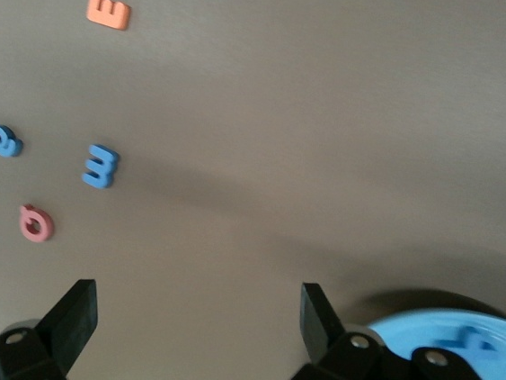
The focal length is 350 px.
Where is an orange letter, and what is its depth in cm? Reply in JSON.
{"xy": [105, 13], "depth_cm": 27.7}
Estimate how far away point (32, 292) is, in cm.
37.0
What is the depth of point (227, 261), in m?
0.304
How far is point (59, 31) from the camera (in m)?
0.299
